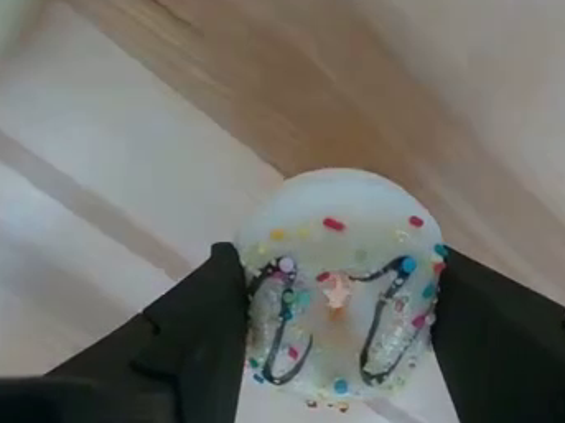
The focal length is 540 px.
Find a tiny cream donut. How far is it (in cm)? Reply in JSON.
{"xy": [340, 246], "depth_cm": 9.4}
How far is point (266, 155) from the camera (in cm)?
12.2
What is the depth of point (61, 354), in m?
0.159
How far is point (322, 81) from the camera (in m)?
0.112
